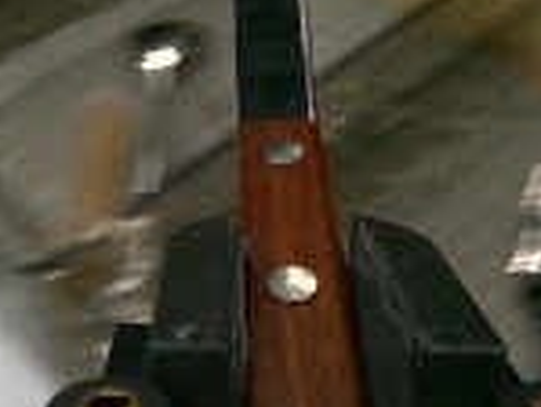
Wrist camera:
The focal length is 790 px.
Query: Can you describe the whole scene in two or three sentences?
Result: A reddish-brown wooden handle with two round metal rivets sits upright between two dark gripper jaws, with a dark flat piece extending from its top. Behind it is a blurry greyish surface with a shiny metal item and an orange-brown shape on the left. Another shiny object is partly visible at the right edge.
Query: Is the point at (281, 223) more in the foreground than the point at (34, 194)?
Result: Yes.
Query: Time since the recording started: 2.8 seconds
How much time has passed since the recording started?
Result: 2.8 seconds
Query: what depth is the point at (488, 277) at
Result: 0.288 m.
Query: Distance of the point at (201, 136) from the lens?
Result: 0.337 m.
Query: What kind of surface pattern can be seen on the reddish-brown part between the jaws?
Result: Wood grain
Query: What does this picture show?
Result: It shows a wooden-handled utensil with metal rivets positioned between the black jaws of a gripper, against a blurred background.
